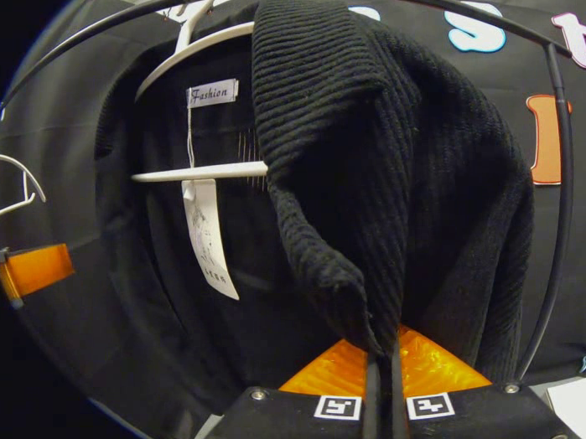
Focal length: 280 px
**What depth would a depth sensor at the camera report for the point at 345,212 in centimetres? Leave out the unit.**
9.4

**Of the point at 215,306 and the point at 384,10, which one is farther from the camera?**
point at 384,10

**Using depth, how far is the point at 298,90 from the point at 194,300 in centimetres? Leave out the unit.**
22.6

